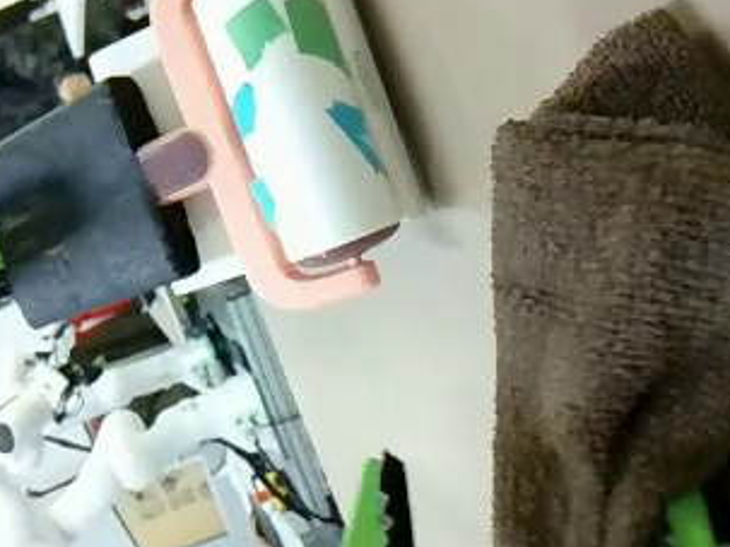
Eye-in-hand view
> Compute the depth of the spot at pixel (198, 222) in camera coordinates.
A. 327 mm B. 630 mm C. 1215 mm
A. 327 mm
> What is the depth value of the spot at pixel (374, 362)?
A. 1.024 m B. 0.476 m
B. 0.476 m
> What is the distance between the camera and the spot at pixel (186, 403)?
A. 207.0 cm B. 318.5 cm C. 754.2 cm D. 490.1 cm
A. 207.0 cm
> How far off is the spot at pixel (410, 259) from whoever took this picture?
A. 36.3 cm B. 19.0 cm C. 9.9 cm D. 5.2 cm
A. 36.3 cm
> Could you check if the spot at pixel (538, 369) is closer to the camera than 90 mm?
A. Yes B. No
B. No
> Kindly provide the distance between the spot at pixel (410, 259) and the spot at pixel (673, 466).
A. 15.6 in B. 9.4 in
B. 9.4 in
